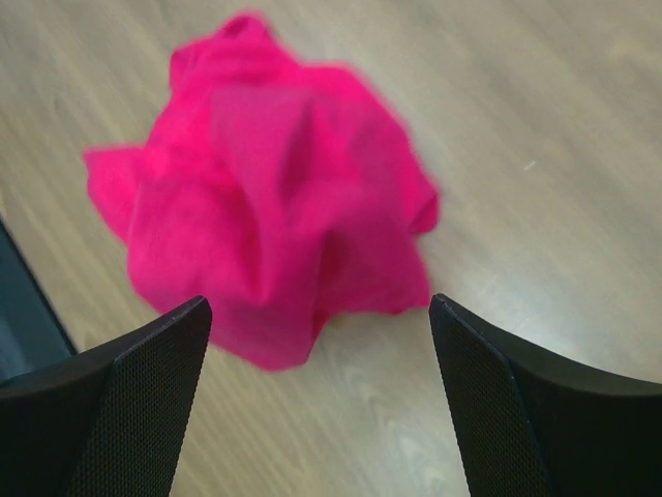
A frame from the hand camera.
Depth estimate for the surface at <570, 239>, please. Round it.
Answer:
11 inches
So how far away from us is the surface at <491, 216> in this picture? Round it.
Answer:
11 inches
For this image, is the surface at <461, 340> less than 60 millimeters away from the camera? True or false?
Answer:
false
